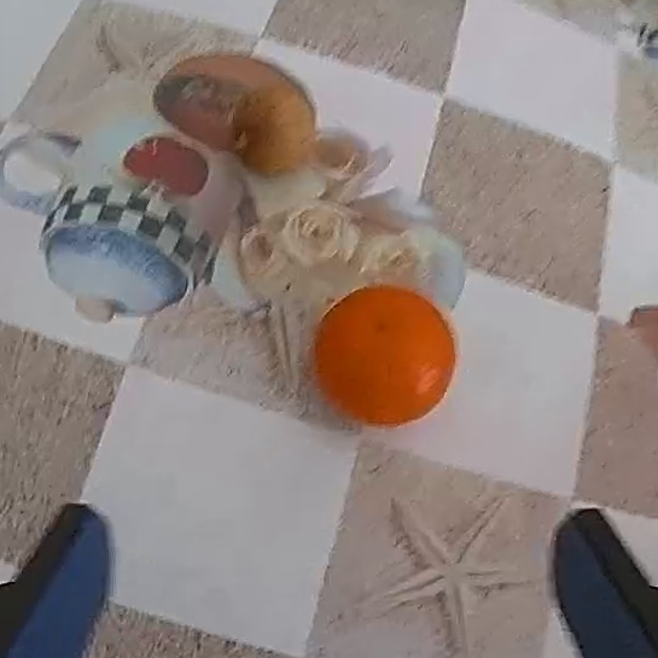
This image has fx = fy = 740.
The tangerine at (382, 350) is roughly 3.6 cm across.
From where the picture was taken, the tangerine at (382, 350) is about 17.9 cm away.
